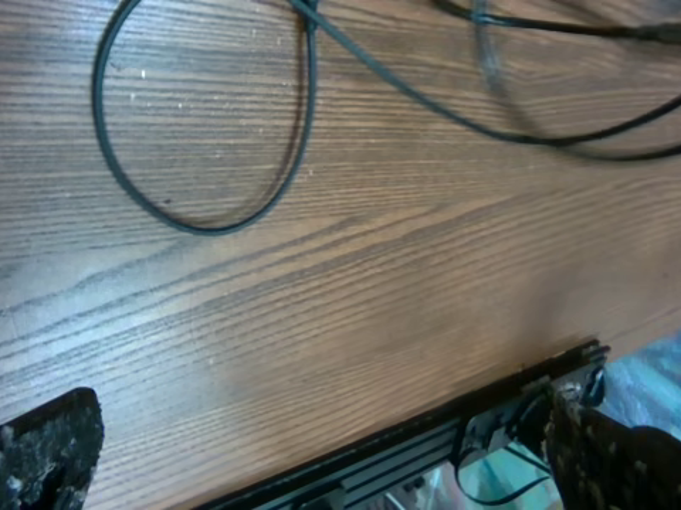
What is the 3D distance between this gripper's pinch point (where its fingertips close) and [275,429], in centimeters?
25.6

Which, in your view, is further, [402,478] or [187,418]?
[402,478]

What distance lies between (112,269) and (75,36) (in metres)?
0.10

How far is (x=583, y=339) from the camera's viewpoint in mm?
546

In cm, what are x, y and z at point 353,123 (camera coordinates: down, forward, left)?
(-7.4, 26.0, -0.8)

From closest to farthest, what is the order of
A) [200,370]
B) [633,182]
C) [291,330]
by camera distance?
1. [200,370]
2. [291,330]
3. [633,182]

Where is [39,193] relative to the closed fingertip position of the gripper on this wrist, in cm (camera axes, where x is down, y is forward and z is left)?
(-6.0, 9.6, 12.5)

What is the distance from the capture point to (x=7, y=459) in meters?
0.07

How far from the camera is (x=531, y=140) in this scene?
1.141ft

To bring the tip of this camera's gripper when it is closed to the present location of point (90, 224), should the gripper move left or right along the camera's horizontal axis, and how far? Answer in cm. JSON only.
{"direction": "left", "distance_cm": 11.1}

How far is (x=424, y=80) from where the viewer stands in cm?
27.3

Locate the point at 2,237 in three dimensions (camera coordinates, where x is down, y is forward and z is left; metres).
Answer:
(-0.008, 0.191, 0.143)

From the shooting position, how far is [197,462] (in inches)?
11.90

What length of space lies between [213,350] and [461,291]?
0.677 ft

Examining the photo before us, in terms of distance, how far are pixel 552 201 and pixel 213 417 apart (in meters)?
0.32

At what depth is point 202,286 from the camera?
0.25 m

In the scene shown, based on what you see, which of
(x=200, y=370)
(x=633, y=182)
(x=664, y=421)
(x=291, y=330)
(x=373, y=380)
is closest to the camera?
(x=200, y=370)

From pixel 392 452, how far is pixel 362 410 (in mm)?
52

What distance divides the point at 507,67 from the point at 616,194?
222mm

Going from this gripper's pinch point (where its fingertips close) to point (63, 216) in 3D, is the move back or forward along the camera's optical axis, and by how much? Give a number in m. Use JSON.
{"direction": "forward", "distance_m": 0.105}

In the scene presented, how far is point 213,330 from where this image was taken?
0.27 m

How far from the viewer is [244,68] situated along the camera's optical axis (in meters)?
0.22

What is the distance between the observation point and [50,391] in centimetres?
22.9

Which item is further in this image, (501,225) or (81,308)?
(501,225)

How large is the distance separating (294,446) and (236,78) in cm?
26.5

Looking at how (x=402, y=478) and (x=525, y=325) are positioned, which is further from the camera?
(x=525, y=325)

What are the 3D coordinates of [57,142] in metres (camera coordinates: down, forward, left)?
(-0.047, 0.188, 0.118)
